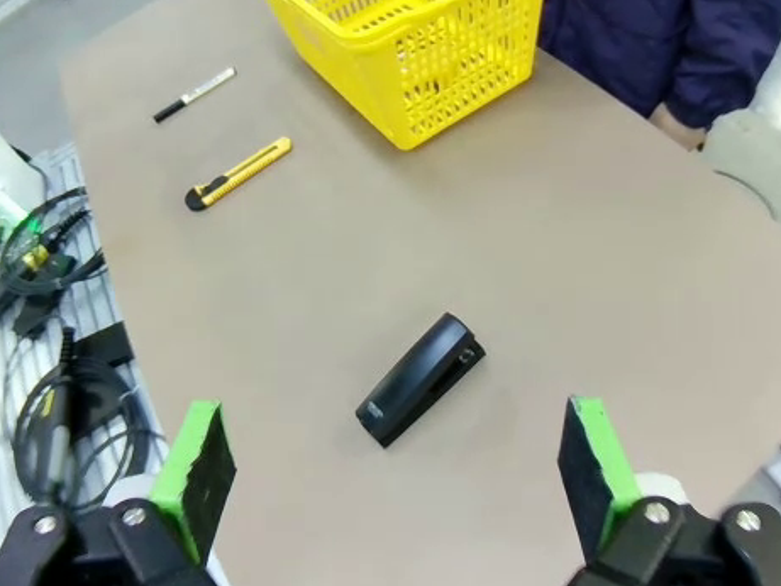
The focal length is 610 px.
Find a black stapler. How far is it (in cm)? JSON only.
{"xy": [444, 354], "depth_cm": 47.3}
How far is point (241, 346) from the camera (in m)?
0.574
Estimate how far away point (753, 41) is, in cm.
64.9
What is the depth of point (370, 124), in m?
0.726
